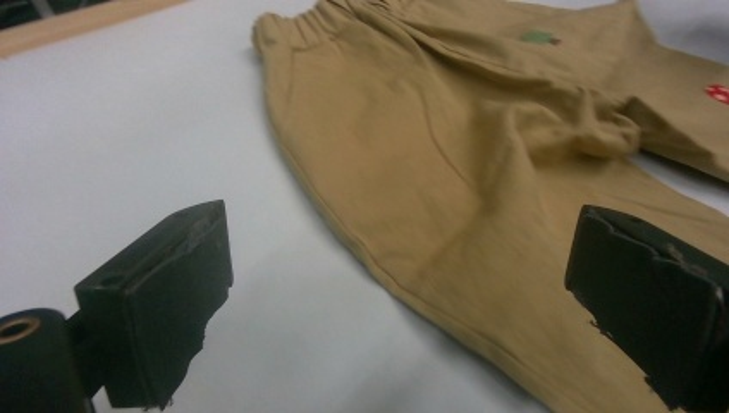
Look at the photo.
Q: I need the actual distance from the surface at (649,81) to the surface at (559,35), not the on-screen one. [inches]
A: 3
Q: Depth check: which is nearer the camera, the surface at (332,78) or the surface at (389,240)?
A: surface at (389,240)
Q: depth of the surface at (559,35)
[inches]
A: 13
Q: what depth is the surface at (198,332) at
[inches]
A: 3
